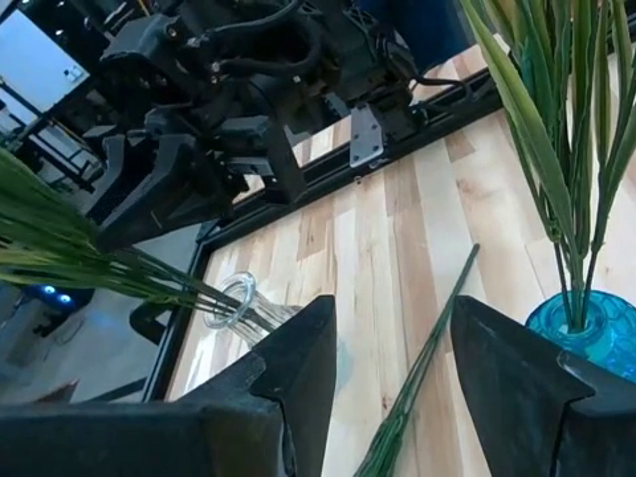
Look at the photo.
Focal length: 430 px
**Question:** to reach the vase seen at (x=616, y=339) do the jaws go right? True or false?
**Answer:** true

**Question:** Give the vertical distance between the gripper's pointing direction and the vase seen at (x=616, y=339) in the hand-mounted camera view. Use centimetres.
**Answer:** 5.5 down

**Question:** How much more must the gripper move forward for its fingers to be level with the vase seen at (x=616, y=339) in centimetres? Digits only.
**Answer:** 7.6

